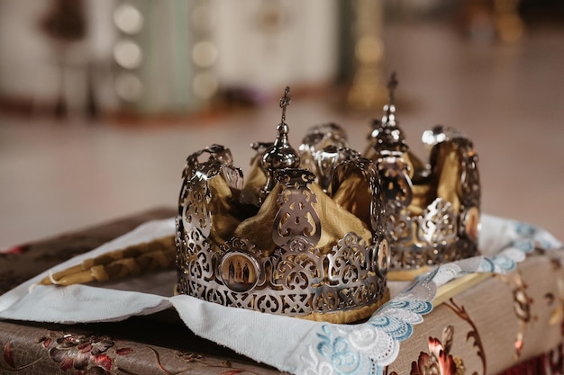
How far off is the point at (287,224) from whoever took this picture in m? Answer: Approximately 1.30 m.
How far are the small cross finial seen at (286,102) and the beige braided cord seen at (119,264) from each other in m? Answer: That's roughly 0.25 m.
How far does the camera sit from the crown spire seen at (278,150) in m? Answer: I'd say 1.37 m.
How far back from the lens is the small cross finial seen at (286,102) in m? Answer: Estimated at 1.35 m.
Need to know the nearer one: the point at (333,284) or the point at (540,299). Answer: The point at (333,284) is nearer the lens.
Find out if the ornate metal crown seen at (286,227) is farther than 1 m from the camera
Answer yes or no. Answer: Yes
